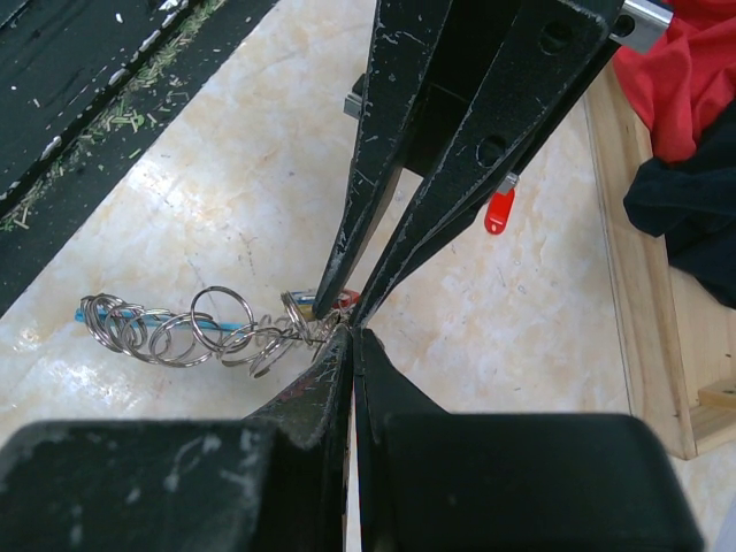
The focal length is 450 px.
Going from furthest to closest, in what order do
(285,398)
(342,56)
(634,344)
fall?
(634,344) → (342,56) → (285,398)

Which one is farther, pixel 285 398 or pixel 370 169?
pixel 370 169

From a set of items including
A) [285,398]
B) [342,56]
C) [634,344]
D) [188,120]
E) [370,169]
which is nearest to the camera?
[285,398]

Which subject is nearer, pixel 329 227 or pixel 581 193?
pixel 329 227

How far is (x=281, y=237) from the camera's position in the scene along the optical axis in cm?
33.7

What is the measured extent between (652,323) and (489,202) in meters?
0.19

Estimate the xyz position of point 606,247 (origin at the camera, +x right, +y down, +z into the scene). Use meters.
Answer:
(0.240, -0.032, 0.450)

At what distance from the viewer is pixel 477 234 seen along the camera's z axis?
397 mm

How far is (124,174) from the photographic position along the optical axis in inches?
12.36

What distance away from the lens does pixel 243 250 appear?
32.7 centimetres

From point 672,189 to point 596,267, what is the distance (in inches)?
4.84

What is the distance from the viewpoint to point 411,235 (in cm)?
14.7

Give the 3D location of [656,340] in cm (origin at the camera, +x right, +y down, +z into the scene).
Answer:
(27.0, 5.7, 41.8)

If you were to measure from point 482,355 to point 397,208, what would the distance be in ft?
0.49

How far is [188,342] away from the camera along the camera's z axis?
313 millimetres

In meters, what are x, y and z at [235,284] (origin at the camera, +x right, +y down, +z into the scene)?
(-0.096, 0.003, 0.325)

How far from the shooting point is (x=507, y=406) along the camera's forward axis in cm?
40.9

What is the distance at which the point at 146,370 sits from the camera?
30.4 centimetres

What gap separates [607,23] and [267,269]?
0.881 ft

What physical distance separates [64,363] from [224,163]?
0.556 feet

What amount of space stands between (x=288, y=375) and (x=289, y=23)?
0.875 ft

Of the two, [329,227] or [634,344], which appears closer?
[329,227]

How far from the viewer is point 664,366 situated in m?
0.42
